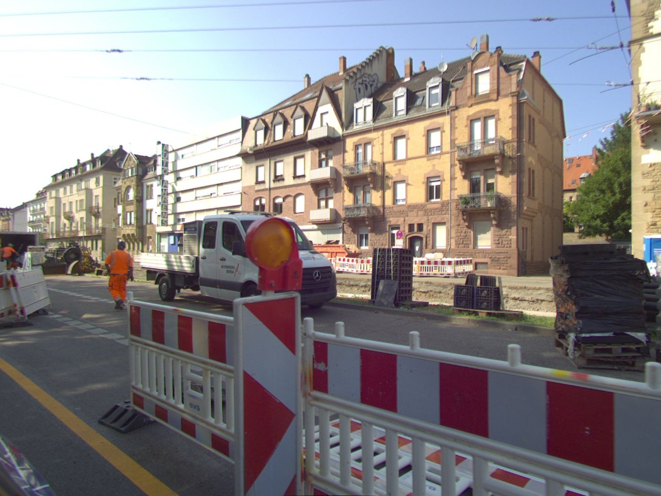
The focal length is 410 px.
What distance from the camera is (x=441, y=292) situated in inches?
662

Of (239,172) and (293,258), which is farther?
(239,172)

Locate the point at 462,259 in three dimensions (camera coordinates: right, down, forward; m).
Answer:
(8.46, 0.74, 26.24)

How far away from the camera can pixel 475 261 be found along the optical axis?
27.7 meters

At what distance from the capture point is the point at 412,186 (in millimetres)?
31320

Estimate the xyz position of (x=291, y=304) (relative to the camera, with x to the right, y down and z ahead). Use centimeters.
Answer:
(-77, 110, 829)

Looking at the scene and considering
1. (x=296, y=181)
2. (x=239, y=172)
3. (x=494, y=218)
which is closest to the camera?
(x=494, y=218)

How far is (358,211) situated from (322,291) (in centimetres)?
2689

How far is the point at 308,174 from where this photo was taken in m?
38.8

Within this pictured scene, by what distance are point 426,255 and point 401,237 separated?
383 centimetres

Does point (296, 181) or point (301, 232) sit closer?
point (301, 232)

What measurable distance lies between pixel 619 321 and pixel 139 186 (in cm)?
6248

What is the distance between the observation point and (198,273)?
10.2m

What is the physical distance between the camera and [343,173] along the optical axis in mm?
35075

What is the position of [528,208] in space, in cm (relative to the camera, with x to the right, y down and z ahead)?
(1268, -246, 2625)

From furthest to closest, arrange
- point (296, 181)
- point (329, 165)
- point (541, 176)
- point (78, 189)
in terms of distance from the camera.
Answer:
point (78, 189) → point (296, 181) → point (329, 165) → point (541, 176)

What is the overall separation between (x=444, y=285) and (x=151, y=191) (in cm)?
5382

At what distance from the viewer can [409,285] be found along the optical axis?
9782 millimetres

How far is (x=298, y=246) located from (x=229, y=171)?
40.2m

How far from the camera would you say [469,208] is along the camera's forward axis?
1110 inches

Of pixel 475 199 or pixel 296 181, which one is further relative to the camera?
pixel 296 181

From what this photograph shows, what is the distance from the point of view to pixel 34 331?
775 cm

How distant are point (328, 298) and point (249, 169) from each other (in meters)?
38.0
